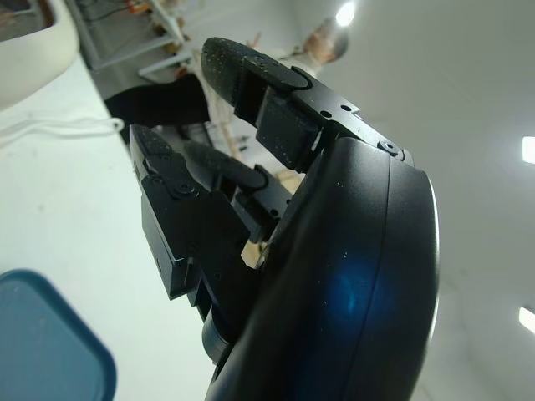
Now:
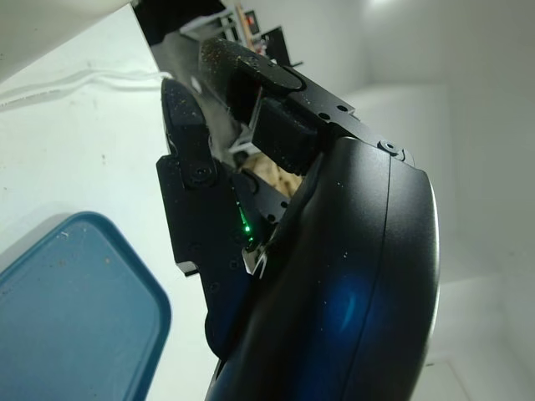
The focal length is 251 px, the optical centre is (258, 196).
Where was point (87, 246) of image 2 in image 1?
[18, 308]
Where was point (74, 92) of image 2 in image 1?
[12, 143]
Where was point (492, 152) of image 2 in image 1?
[428, 179]
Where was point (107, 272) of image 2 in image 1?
[41, 335]
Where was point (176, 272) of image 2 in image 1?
[125, 326]
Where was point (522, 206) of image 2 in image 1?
[461, 225]
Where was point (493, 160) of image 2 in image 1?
[430, 186]
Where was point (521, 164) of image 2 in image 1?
[454, 187]
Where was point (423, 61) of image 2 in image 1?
[361, 103]
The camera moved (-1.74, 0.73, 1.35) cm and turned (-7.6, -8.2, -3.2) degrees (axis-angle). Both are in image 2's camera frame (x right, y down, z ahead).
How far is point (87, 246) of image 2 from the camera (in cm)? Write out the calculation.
Match in image 1: (18, 308)
Lens distortion: too large to triangulate
Depth by eye ≈ 22.0 cm
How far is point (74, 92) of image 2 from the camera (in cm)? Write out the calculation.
Match in image 1: (12, 143)
Lens distortion: small
With the camera's turn undone = (12, 143) rotated by (7.6, 8.2, 3.2) degrees = (70, 104)
Shift in y = 104 - 92 = 12 px
Pixels from centre = 104 - 196 = -92 px
Depth = (focal length · move down - pixels from centre · move ahead) / shift = (251 · 0.73 - (-92) · 1.35) / 12 = (183.23 - (-124.2)) / 12 = 307.43 / 12 = 25.6 cm
